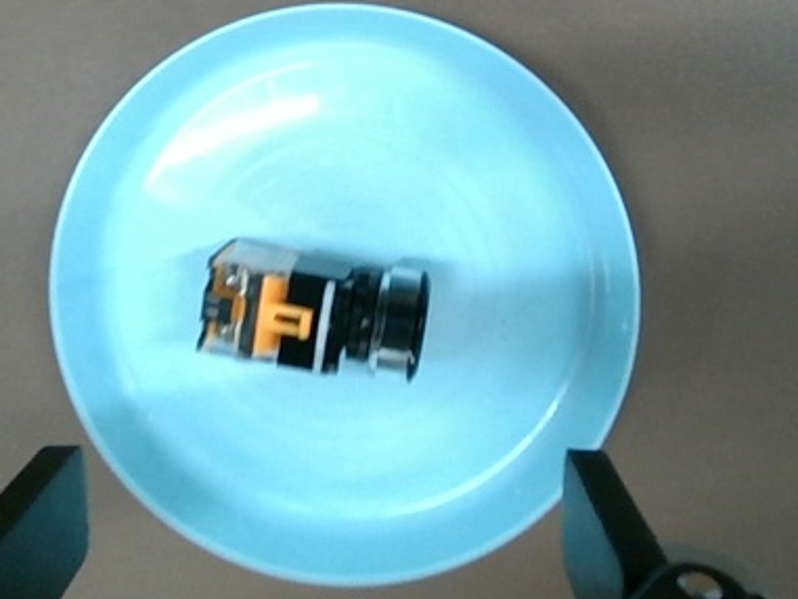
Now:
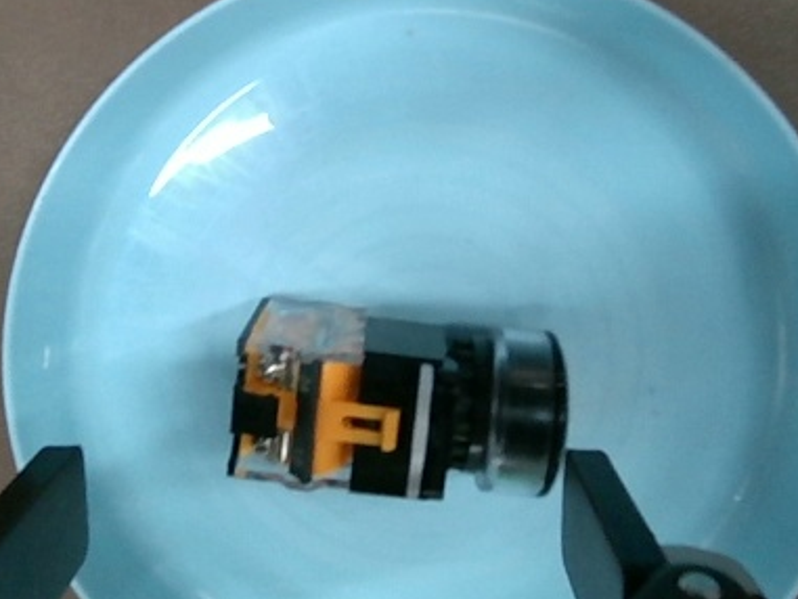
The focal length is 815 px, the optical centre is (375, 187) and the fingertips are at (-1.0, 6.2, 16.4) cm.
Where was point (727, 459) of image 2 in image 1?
[553, 373]
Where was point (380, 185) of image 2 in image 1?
[318, 165]
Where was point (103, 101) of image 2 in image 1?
[130, 96]
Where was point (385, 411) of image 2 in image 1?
[302, 311]
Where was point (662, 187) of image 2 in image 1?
[515, 178]
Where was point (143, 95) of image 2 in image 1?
[157, 93]
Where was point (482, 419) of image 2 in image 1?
[368, 324]
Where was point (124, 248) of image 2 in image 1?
[138, 199]
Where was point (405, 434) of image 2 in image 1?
[314, 328]
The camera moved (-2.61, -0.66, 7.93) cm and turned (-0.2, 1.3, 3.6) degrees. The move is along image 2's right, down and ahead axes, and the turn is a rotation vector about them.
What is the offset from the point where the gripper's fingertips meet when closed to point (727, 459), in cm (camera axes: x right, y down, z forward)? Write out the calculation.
Match in image 1: (553, 373)
Lens distortion: small
Without the rotation = (553, 373) rotated by (0.2, -1.3, -3.6) degrees = (545, 358)
Shift in x = 545 - 727 = -182 px
Pixels from centre = 545 - 375 = 170 px
Depth = (focal length * move right - pixels from centre * move ahead) / shift = (815 * (-2.61) - 170 * 7.93) / (-182) = (-2127.15 - 1348.1) / (-182) = -3475.25 / (-182) = 19.1 cm
Right of the camera = (x - centre x) * depth / focal length = (727 - 375) * 19.1 / 815 = 8.2 cm
Down from the camera = (y - centre y) * depth / focal length = (459 - 187) * 19.1 / 815 = 6.4 cm
From the fingertips = (right, down, depth) - fingertips = (8.2, 6.4, 19.1) - (-1.0, 6.2, 16.4) = (9.2, 0.2, 2.7) cm
Between the fingers? no
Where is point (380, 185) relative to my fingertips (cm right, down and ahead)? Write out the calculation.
Match in image 1: (318, 165)
Lens distortion: small
Without the rotation = (318, 165) rotated by (0.2, -1.3, -3.6) degrees = (298, 166)
Shift in x = 298 - 380 = -82 px
Pixels from centre = 298 - 375 = -77 px
Depth = (focal length * move right - pixels from centre * move ahead) / shift = (815 * (-2.61) - (-77) * 7.93) / (-82) = (-2127.15 - (-610.61)) / (-82) = -1516.54 / (-82) = 18.5 cm
Right of the camera = (x - centre x) * depth / focal length = (380 - 375) * 18.5 / 815 = 0.1 cm
Down from the camera = (y - centre y) * depth / focal length = (185 - 187) * 18.5 / 815 = 0.0 cm
From the fingertips = (right, down, depth) - fingertips = (0.1, 0.0, 18.5) - (-1.0, 6.2, 16.4) = (1.1, -6.2, 2.1) cm
Between the fingers? no
